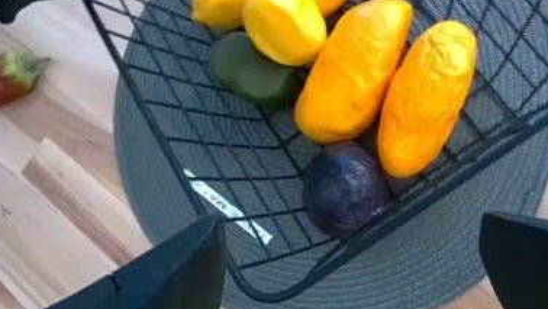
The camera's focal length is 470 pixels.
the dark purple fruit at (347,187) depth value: 12.1 in
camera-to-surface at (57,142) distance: 18.3 in
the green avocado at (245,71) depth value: 14.0 in
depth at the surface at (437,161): 13.4 in
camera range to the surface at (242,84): 14.0 in
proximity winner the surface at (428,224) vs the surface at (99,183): The surface at (428,224)
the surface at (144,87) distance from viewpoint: 17.4 in
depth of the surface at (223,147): 15.9 in
